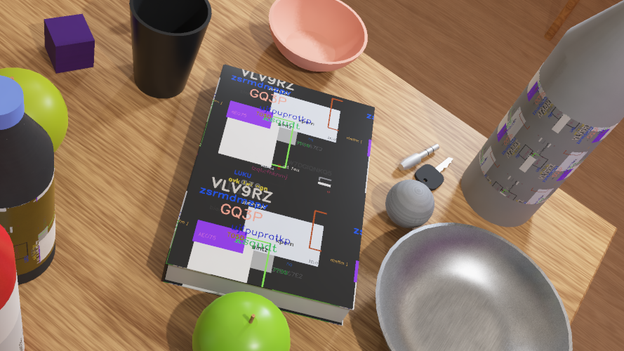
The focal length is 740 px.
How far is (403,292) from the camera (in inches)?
24.05

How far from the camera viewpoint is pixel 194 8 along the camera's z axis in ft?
2.117

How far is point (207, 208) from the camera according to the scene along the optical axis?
58.2 cm

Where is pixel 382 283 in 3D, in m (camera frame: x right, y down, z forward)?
(0.056, 0.085, 0.586)

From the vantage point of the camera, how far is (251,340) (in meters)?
0.493

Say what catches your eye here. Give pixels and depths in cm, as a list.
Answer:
- plug [416, 158]: 69.9 cm
- ball [410, 203]: 62.9 cm
- key [432, 174]: 70.1 cm
- bowl [317, 32]: 77.3 cm

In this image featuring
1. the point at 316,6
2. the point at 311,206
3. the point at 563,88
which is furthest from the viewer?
the point at 316,6

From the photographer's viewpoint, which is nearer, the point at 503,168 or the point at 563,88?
the point at 563,88

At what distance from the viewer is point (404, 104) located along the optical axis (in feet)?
2.467

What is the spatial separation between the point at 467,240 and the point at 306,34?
10.93 inches

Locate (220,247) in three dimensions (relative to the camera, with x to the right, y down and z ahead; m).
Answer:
(-0.070, 0.055, 0.565)

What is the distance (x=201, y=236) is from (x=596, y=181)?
1781mm

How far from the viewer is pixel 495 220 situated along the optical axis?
0.686 m

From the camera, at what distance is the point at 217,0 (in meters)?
0.768

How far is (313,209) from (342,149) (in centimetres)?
7.3

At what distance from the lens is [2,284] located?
15.21 inches

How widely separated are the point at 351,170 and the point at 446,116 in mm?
163

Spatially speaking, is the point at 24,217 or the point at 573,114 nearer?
the point at 24,217
